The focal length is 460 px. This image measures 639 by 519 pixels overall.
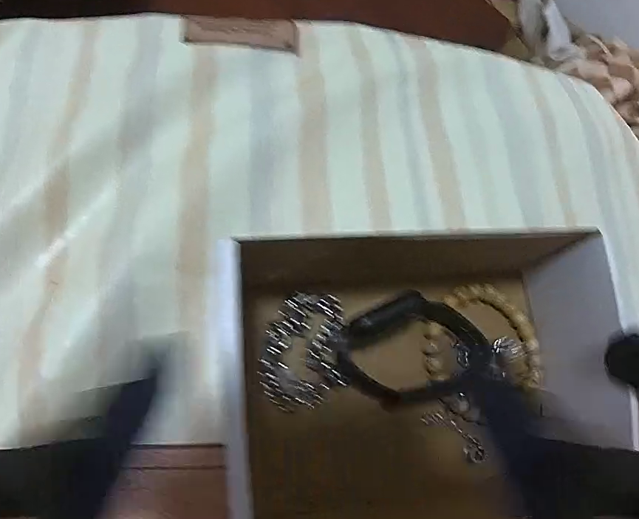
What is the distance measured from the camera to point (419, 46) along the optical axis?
0.286 meters

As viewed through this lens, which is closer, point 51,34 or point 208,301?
point 208,301

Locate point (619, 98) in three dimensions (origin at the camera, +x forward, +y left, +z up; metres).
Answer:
(0.547, -0.461, 0.234)

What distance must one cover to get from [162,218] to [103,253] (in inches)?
1.36

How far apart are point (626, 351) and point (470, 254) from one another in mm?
85

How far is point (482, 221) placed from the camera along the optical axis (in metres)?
0.260

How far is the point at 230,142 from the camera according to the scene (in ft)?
0.765

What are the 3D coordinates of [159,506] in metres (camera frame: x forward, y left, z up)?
(0.181, 0.074, -0.118)

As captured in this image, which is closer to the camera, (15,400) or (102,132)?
(15,400)

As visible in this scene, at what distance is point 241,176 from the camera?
229 mm

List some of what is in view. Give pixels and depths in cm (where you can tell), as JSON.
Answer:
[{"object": "watch", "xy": [386, 339]}, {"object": "beads", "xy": [501, 317], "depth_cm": 24.3}]

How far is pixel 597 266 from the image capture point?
19.4cm

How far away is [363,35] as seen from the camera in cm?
27.9

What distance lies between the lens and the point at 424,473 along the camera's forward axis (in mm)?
210

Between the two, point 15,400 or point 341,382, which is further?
point 341,382

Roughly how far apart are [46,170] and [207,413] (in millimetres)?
149

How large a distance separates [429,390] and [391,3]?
98.6 cm

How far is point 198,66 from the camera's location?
24.0cm
